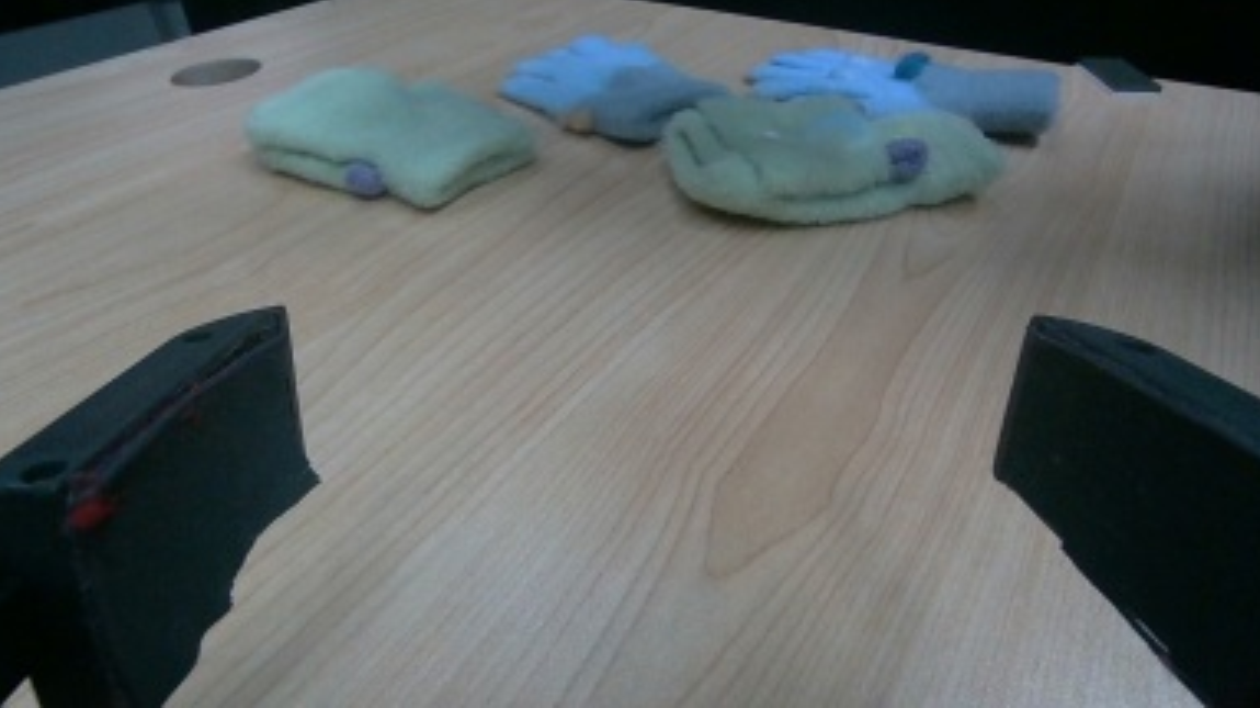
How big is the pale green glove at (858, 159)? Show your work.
Actual span ≈ 11.9 cm
Edges: (669, 159), (1001, 159)
Span in pixels = 1001 - 669 = 332 px
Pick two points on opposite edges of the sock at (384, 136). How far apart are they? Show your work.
Actual span ≈ 11.3 cm
Edges: (256, 108), (520, 167)
Span in pixels = √((520 - 256)² + (167 - 108)²) = 271 px
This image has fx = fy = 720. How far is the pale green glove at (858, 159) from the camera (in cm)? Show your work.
Distance from the camera = focal length × actual span / span in pixels = 720 × 11.9 / 332 = 25.8 cm
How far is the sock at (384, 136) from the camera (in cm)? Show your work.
Distance from the camera = focal length × actual span / span in pixels = 720 × 11.3 / 271 = 30.0 cm
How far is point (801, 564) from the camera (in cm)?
14.5
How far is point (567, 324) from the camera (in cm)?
21.1
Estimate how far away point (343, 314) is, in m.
0.218
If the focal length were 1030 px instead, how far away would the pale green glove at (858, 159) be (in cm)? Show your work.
Distance from the camera = focal length × actual span / span in pixels = 1030 × 11.9 / 332 = 36.9 cm
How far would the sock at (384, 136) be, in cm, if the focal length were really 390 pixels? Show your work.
Distance from the camera = focal length × actual span / span in pixels = 390 × 11.3 / 271 = 16.3 cm
